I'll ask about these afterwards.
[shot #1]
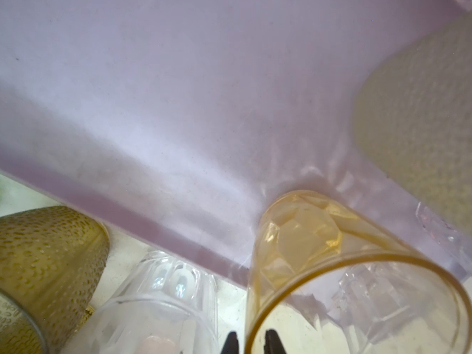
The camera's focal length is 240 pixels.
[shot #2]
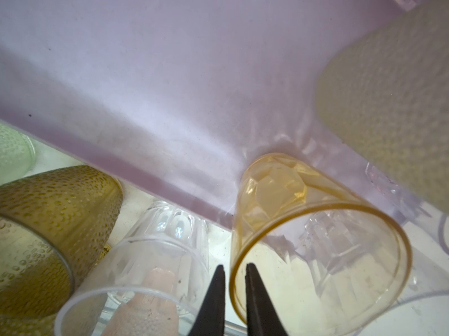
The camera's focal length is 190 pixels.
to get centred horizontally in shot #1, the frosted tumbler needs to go right.
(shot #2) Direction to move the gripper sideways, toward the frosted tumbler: left.
